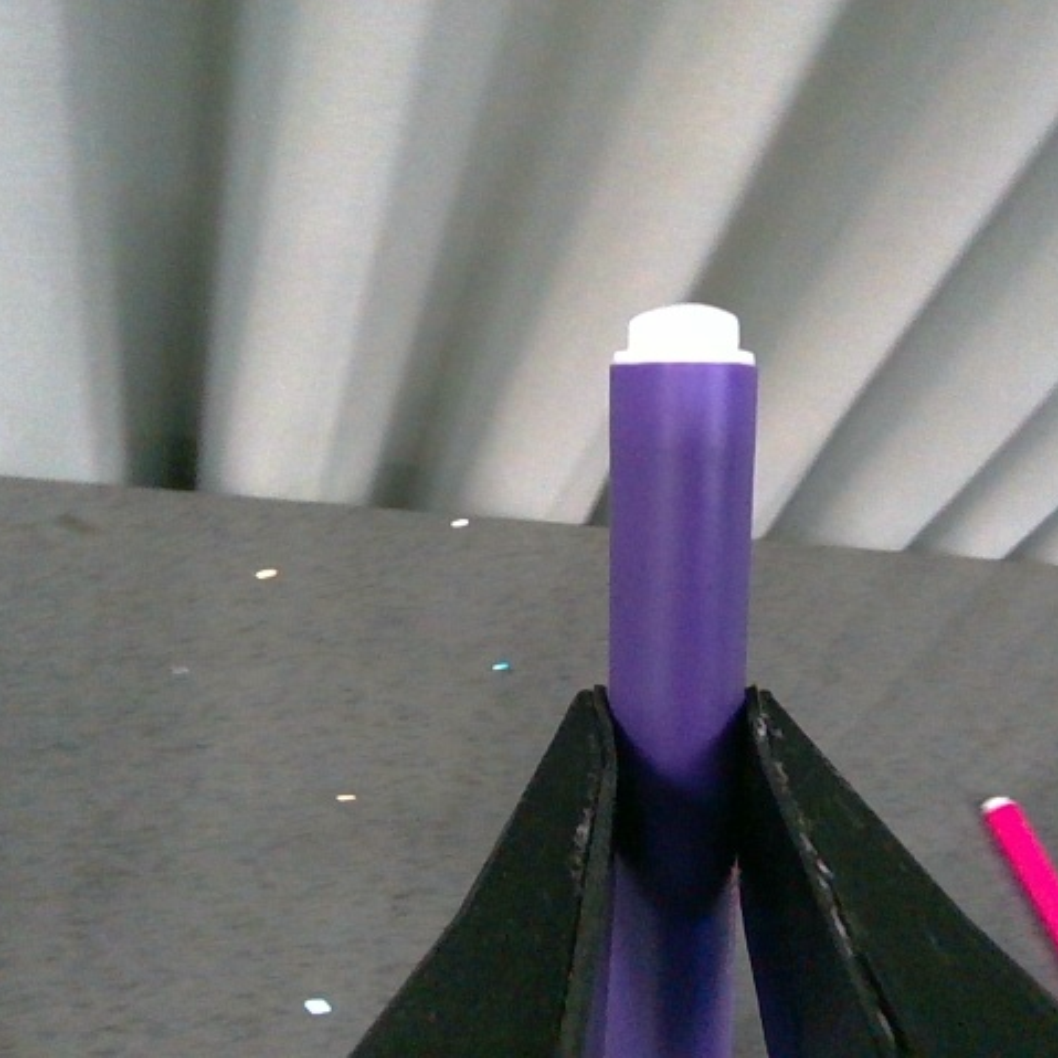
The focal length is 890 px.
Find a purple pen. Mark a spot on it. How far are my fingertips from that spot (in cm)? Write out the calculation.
Where the fingertips would meet: pixel (662, 726), depth ~ 10.2 cm
Purple pen: pixel (681, 383), depth ~ 8.4 cm
Ahead = object depth - fingertip depth = 8.4 - 10.2 = -1.8 cm
Right of the fingertips ~ 0.0 cm
Down from the fingertips ~ -3.6 cm
Distance = sqrt(ahead**2 + right**2 + down**2) = sqrt((-1.8)**2 + 0.0**2 + (-3.6)**2) = 4.0 cm
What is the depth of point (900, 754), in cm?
46.1
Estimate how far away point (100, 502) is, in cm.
38.8
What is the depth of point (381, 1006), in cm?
28.3
